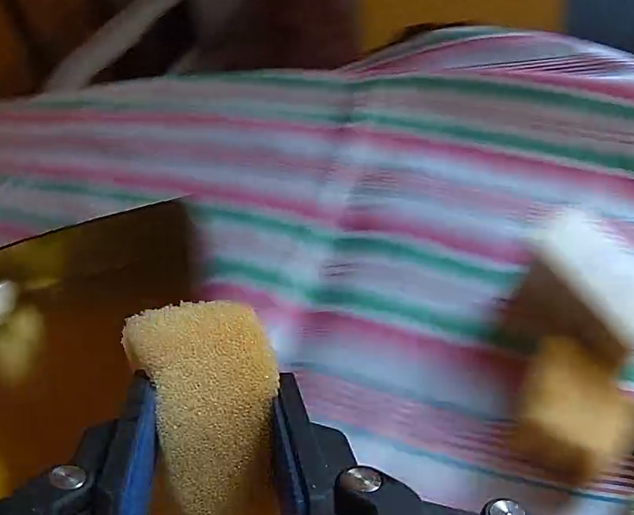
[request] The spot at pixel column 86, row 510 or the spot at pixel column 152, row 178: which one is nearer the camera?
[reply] The spot at pixel column 86, row 510
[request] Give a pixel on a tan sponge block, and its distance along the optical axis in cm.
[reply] column 571, row 418, 21.1 cm
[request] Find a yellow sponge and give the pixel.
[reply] column 211, row 406
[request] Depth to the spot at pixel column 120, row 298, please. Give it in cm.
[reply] Roughly 32.7 cm
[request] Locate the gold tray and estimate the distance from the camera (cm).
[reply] column 89, row 260, 34.2 cm
